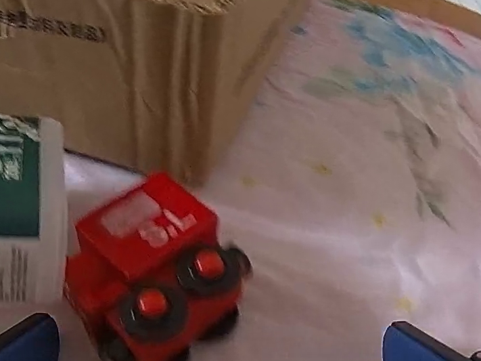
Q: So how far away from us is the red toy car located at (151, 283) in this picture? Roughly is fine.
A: 14 cm
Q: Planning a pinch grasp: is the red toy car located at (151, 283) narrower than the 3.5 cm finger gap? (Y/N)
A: N
